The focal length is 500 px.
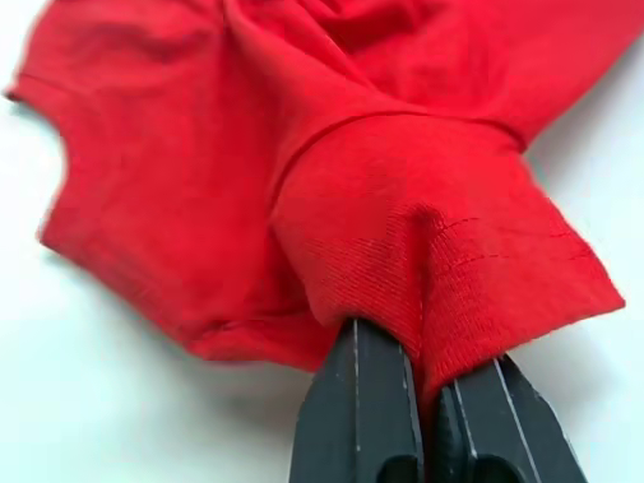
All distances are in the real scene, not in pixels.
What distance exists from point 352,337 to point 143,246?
0.119m

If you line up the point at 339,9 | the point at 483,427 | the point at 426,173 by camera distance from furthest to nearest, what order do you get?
the point at 339,9
the point at 426,173
the point at 483,427

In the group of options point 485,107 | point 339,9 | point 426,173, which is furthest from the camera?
point 339,9

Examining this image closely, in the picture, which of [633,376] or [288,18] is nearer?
[633,376]

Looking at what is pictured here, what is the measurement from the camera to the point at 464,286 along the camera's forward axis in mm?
72

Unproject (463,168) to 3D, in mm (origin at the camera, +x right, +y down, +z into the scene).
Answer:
(28, -14, 98)

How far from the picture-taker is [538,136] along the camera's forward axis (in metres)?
0.158

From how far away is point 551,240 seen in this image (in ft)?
0.285

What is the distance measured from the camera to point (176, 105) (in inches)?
8.74

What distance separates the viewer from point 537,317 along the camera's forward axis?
0.229 ft

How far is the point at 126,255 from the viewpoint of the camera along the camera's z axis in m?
0.171

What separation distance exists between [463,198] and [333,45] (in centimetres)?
13.7

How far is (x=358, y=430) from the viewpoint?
59mm

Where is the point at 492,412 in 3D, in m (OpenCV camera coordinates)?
(0.021, 0.021, 0.061)

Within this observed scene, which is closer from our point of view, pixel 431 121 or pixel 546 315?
pixel 546 315

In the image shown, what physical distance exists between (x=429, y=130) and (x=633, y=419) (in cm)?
7.9

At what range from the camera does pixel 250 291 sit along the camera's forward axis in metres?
0.144

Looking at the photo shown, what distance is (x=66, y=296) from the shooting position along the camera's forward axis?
191 mm

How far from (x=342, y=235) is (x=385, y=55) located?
0.133m

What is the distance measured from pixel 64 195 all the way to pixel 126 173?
0.027 m

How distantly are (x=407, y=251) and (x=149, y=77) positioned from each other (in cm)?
20.0

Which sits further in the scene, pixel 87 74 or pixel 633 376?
pixel 87 74

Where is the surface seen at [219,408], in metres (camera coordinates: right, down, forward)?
(-0.028, 0.046, 0.137)
